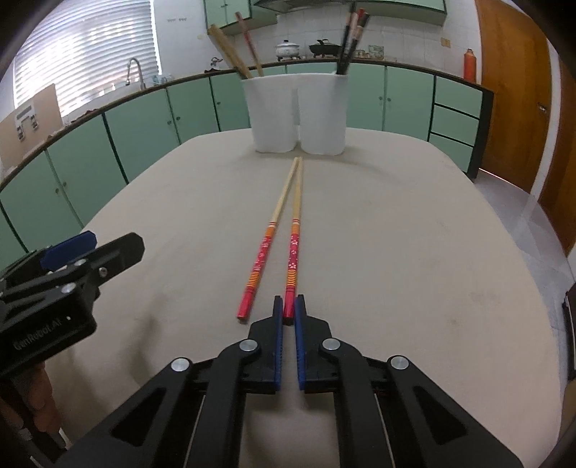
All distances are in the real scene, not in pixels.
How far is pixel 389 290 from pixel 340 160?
211mm

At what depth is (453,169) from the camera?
0.26 metres

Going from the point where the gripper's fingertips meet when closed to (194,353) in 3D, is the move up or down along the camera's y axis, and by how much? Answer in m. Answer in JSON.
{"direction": "down", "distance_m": 0.027}

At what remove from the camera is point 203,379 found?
63 millimetres

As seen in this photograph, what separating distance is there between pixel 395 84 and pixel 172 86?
1609 millimetres

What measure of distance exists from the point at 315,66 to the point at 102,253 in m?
1.93

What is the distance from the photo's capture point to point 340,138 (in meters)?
0.28

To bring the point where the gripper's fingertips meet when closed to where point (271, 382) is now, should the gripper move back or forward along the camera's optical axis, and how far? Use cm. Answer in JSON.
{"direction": "back", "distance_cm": 6.7}

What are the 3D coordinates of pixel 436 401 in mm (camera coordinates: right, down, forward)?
(45, 47, 42)

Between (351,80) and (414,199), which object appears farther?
(351,80)

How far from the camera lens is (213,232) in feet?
0.62

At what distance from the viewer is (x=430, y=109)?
1116mm

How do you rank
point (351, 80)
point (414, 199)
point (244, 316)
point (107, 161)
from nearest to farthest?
point (244, 316) < point (414, 199) < point (107, 161) < point (351, 80)

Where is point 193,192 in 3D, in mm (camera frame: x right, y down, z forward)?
(-119, -66, 254)

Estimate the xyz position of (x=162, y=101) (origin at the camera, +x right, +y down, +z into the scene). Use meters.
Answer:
(-0.882, -1.007, 1.116)

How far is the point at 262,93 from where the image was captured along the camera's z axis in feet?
0.82

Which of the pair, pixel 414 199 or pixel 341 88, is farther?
pixel 341 88

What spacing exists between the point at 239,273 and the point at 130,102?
1.57 meters

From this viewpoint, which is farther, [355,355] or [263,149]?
[263,149]

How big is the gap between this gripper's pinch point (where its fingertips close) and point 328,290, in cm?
2.7

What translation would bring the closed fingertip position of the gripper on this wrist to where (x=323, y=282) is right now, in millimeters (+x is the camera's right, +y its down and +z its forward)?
(22, -12, 12)

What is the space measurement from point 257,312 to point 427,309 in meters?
0.11

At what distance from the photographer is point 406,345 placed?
103mm

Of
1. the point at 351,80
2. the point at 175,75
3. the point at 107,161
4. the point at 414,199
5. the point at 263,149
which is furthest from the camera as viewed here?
the point at 175,75

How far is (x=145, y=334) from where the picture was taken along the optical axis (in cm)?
11.8

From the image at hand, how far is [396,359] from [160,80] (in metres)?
2.41

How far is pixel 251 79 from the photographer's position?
23.8 cm
